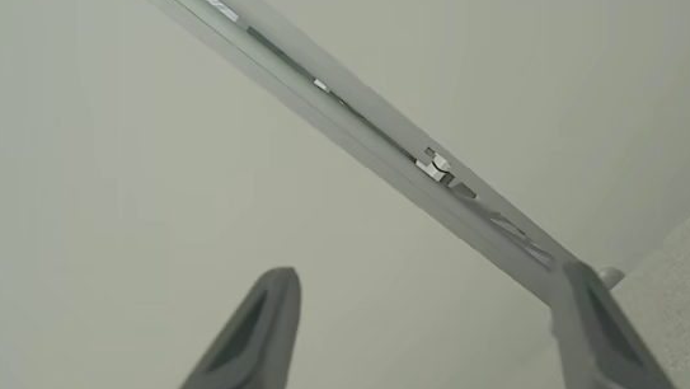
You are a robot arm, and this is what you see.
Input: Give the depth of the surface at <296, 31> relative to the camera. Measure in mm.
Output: 661mm, roughly.
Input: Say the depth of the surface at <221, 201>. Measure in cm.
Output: Estimated at 76.1cm.
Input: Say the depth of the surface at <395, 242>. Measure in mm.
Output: Close to 754mm.
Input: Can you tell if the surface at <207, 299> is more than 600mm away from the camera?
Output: Yes.
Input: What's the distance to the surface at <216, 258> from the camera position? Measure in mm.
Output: 791mm or so.
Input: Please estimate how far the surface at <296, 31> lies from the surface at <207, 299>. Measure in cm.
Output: It comes to 35.6cm.
